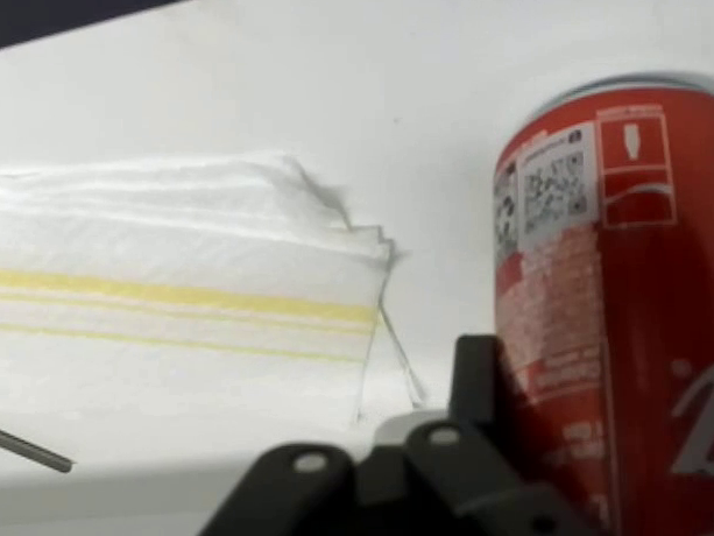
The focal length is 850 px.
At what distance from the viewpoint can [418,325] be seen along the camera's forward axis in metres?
0.239

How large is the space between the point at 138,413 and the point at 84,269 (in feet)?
0.334

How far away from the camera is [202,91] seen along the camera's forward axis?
0.553 feet

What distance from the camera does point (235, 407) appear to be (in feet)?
1.004

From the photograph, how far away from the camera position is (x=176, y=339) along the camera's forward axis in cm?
26.2

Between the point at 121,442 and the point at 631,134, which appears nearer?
the point at 631,134

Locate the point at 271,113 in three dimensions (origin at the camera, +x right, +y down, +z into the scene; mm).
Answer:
(-16, -30, 171)

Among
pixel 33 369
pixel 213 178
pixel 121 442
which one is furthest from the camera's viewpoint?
pixel 121 442

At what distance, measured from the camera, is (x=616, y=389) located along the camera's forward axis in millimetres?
125

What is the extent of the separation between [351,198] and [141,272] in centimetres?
6.6

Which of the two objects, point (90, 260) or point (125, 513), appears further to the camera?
point (125, 513)

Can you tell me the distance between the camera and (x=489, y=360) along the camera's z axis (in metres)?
0.146

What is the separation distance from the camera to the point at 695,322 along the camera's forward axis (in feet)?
0.413

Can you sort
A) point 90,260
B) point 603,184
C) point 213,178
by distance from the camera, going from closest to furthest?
point 603,184, point 213,178, point 90,260

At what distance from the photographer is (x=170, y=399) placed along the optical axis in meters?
0.304

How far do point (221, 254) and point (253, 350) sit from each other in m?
0.054

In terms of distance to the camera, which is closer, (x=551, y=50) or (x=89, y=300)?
(x=551, y=50)

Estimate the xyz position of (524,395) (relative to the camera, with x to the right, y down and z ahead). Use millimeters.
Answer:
(27, 21, 136)

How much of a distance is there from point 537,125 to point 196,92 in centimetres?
6.5

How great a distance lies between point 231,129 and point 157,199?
1.28 inches

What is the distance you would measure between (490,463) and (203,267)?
12.6 centimetres

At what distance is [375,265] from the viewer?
21.3cm

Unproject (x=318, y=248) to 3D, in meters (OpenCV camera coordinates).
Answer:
(-0.009, -0.005, 0.210)
